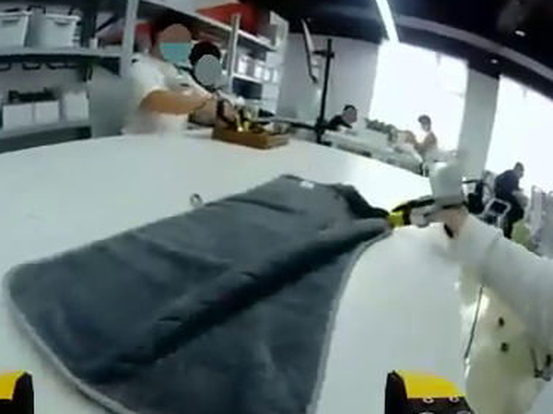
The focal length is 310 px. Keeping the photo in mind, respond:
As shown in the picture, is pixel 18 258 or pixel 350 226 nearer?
pixel 18 258

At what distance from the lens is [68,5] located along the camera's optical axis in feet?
6.32

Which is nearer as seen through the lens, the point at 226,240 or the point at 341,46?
the point at 226,240

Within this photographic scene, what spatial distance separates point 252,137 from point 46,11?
2.36 metres

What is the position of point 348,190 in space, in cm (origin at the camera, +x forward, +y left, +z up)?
(69.1, -16.3, 3.8)

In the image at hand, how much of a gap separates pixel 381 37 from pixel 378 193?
5959mm

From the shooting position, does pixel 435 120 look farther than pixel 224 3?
Yes

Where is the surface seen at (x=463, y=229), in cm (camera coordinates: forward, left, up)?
(48.5, -33.9, -2.8)

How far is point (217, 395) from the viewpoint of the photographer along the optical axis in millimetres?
183

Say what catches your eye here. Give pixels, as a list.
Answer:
- white sleeve [510, 283]

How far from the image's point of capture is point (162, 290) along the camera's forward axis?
0.914 ft

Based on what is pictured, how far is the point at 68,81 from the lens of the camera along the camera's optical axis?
2.24 meters

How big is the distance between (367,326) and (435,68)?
638.9cm

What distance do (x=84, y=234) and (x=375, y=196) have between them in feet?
2.47

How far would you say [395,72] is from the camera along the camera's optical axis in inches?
216.43

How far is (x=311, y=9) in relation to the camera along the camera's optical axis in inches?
193.81

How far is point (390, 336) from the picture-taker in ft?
0.98

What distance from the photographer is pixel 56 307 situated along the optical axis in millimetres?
212
